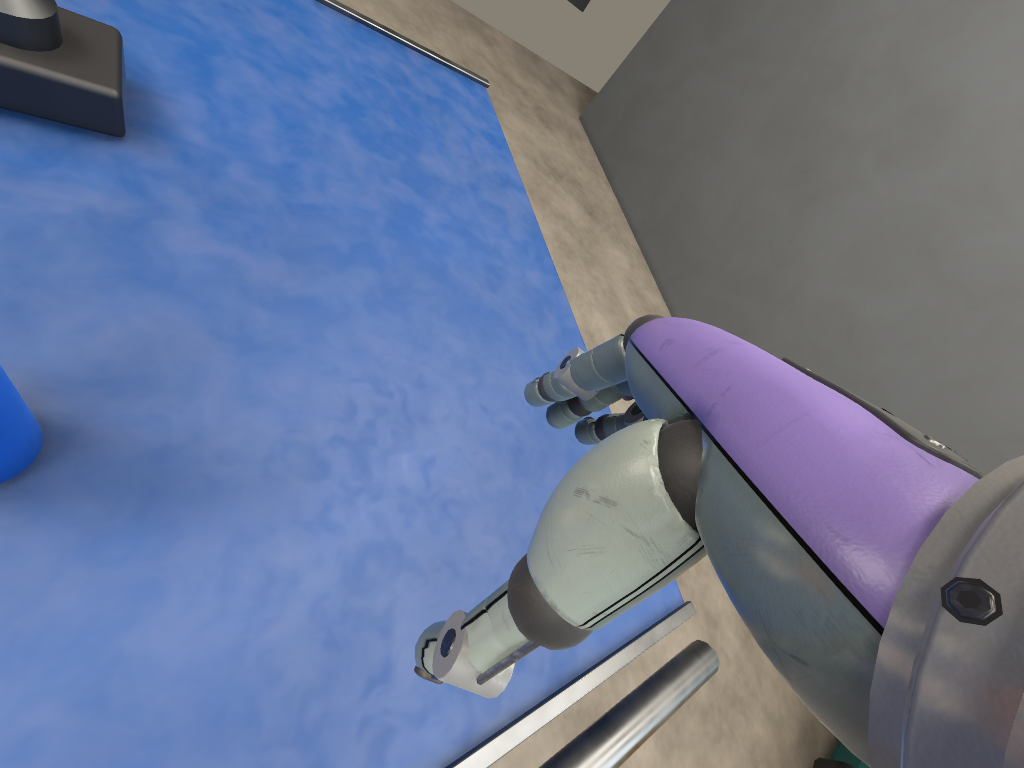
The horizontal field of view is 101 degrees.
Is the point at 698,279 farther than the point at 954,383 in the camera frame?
Yes

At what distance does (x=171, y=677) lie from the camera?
0.832 feet

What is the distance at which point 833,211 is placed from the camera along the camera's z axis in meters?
2.045

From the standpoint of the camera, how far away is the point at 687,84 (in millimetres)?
2588

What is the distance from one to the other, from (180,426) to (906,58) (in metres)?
2.860

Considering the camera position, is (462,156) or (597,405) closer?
(597,405)

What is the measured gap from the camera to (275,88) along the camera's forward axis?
0.503 metres

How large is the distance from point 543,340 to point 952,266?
2153 mm

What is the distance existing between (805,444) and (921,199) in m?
2.568

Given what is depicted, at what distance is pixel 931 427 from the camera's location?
1804 mm

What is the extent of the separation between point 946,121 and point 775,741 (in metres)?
2.584

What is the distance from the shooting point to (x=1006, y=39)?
5.300ft

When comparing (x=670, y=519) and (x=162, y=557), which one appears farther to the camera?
(x=162, y=557)

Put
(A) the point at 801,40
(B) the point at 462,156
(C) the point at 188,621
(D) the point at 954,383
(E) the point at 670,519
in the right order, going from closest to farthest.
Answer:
(E) the point at 670,519 → (C) the point at 188,621 → (B) the point at 462,156 → (D) the point at 954,383 → (A) the point at 801,40

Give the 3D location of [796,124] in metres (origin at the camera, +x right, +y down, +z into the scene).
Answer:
(1.446, -1.319, 2.153)

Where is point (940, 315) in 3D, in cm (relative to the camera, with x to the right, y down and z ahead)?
(179.5, -28.7, 177.4)

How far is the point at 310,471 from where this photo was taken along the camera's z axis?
1.136 ft

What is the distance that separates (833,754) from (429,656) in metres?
2.575

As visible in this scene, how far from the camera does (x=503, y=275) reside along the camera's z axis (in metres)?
0.601

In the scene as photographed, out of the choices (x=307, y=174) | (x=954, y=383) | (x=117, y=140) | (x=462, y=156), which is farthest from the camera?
(x=954, y=383)

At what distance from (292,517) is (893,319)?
8.097ft

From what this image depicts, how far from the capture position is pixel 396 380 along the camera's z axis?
0.429 metres

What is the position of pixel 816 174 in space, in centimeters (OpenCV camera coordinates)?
(150.5, -103.6, 209.4)
